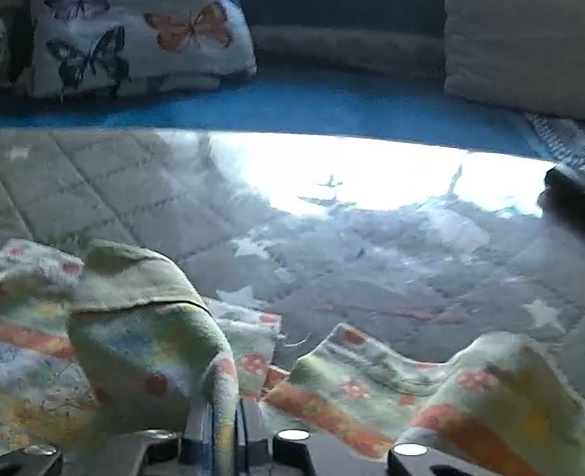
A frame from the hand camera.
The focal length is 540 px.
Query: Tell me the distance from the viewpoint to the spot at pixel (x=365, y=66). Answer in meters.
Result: 1.588 m
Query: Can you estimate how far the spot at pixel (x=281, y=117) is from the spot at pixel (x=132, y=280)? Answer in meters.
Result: 1.126 m
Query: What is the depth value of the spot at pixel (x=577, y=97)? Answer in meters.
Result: 1.409 m
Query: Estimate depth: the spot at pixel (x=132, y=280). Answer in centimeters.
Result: 17.8 cm
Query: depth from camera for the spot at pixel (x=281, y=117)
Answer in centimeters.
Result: 126.2 cm
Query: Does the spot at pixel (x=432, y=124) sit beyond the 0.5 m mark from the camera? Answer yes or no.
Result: Yes
